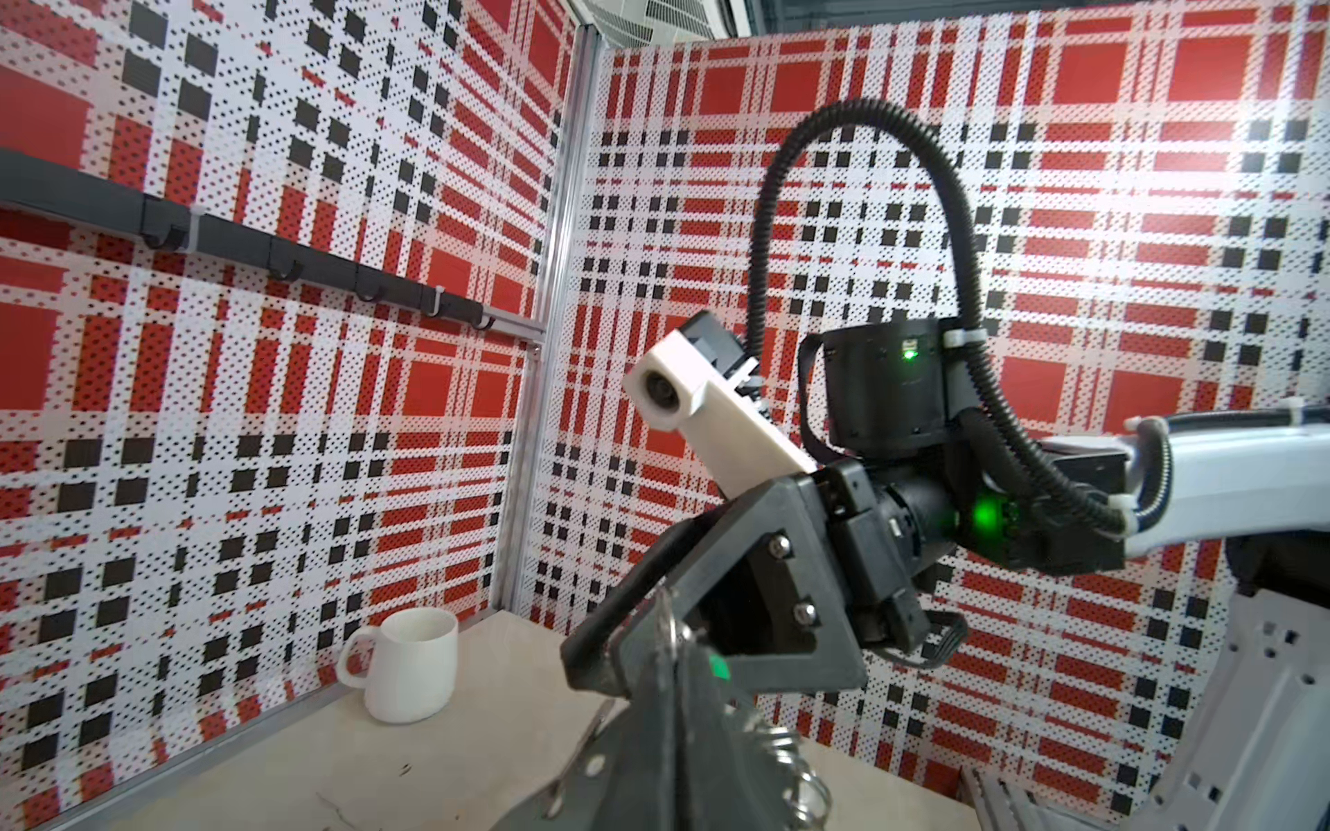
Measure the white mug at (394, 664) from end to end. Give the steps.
Real size: about 14.6 cm
Edge pixels: (337, 663), (456, 666)
Size in the image = sqrt((456 - 337)^2 + (666 - 663)^2) = 119 px
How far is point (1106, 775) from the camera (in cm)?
56.3
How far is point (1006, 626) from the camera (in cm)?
60.0
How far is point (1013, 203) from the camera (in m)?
0.60
